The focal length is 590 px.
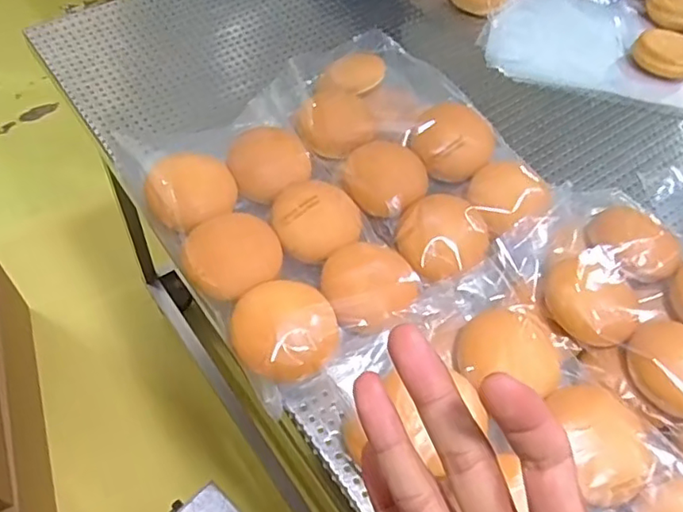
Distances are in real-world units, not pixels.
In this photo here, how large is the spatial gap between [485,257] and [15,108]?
1.844 m

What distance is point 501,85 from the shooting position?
0.880 meters

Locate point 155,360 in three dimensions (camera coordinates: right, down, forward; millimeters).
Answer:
(-454, 255, 1414)

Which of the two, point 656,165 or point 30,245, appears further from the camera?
point 30,245

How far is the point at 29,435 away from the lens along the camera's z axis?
1.272m

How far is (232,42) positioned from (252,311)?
56.2cm

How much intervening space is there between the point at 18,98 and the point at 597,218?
1925 millimetres

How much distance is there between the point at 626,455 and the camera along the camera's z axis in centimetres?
48.9

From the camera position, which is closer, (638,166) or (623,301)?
(623,301)

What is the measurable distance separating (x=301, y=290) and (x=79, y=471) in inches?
37.30

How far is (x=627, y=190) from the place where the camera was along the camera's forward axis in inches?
30.63

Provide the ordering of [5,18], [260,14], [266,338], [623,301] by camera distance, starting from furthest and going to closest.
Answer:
[5,18]
[260,14]
[623,301]
[266,338]

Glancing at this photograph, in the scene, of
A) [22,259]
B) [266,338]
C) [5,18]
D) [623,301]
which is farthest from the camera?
[5,18]

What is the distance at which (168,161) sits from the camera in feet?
2.098

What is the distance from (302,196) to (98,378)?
3.031 feet

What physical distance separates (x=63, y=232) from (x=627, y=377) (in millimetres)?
1511

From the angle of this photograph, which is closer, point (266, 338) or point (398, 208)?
point (266, 338)

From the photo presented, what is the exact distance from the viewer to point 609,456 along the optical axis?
48.7 centimetres

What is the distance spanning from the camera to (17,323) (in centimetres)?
135.5

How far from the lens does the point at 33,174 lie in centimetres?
171.5

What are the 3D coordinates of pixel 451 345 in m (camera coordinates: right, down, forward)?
(0.107, 0.087, 0.572)

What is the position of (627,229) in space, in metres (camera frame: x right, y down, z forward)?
(0.324, -0.030, 0.678)

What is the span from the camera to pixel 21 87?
1.963m
